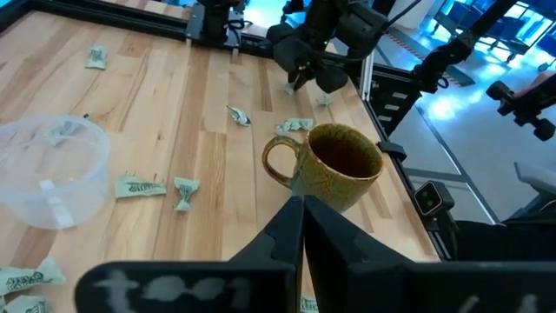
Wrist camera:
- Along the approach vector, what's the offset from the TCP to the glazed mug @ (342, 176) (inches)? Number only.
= 7.6
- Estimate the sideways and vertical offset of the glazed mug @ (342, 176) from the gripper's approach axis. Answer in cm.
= right: 5.9, down: 7.1
